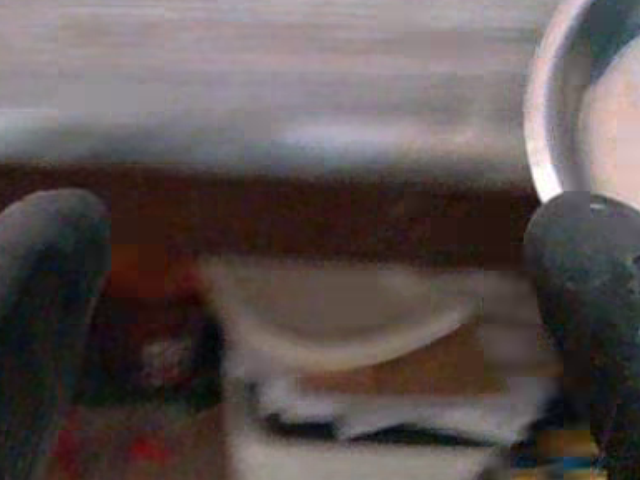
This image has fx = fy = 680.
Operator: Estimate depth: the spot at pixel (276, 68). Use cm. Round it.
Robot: 31 cm
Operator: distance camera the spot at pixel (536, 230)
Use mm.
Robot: 100 mm
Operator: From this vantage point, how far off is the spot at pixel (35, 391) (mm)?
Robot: 75 mm
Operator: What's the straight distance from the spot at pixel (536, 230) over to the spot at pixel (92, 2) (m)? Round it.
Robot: 0.34 m
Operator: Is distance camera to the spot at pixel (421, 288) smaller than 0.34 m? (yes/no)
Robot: no
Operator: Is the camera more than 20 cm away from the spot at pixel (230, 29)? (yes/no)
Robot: yes
